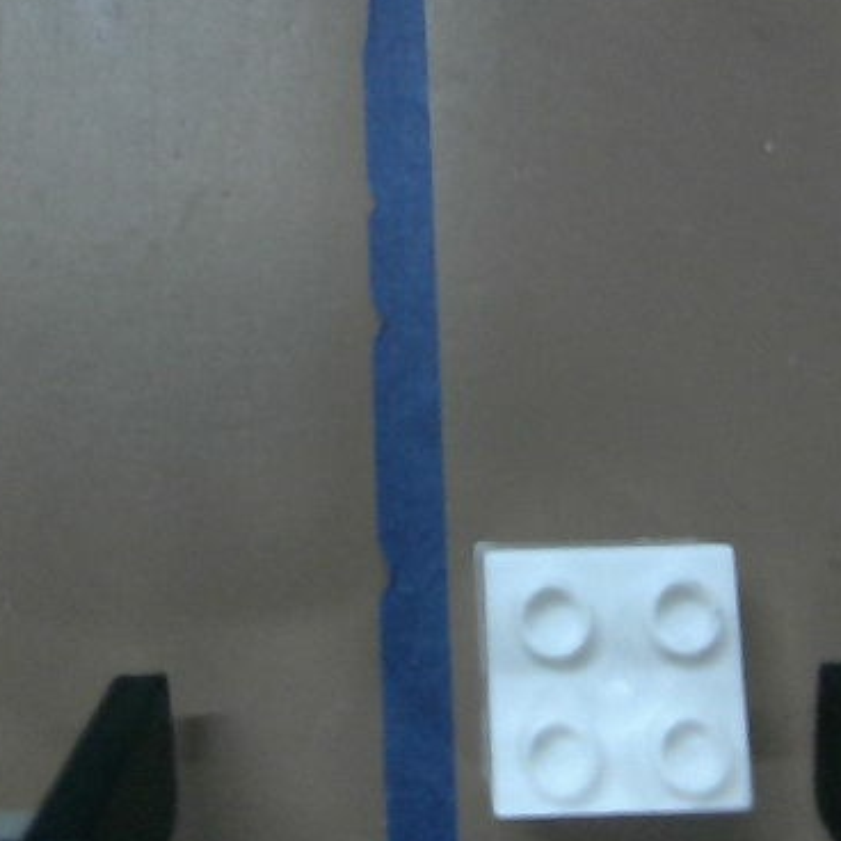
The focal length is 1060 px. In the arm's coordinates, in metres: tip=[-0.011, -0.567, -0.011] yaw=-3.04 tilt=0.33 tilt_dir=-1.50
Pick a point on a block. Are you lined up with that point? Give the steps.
Block: pixel (611, 643)
Where the gripper would land: (487, 695)
Error right in the image: about 0.014 m
Error up in the image: about 0.010 m
Image right, in the arm's axes = (cos(yaw), sin(yaw)) = (cos(-3.04), sin(-3.04)) = (-0.995, -0.101)
Image up, in the arm's axes = (-sin(yaw), cos(yaw)) = (0.101, -0.995)
Move = error right * image right + error up * image up = 0.014 * (-0.995, -0.101) + 0.010 * (0.101, -0.995) = (-0.013, -0.011) m
New position = tip + move = (-0.011, -0.567) + (-0.013, -0.011) = (-0.024, -0.578) m
Length of the move = sqrt((-0.013)^2 + (-0.011)^2) = 0.017 m
Lined up (within 0.02 m)? 0.017 < 0.02, so yes
